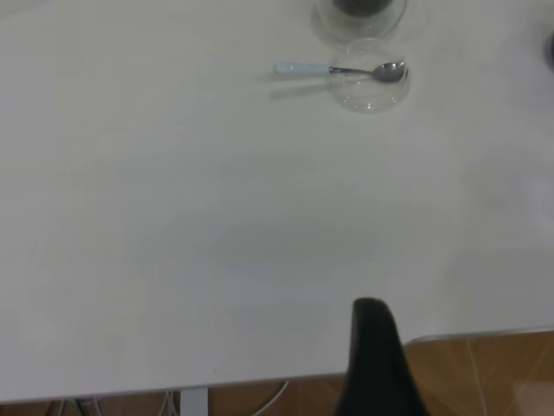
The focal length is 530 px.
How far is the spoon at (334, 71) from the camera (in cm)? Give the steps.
Physical size ≈ 14.1 cm
Opposite edges: (273, 71), (405, 71)
Size in pixels = 405 − 273 = 132 px
Depth = focal length × physical size / size in pixels = 530 × 14.1 / 132 = 56.6 cm
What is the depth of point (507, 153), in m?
0.53
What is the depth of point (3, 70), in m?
0.59
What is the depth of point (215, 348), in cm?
45.7
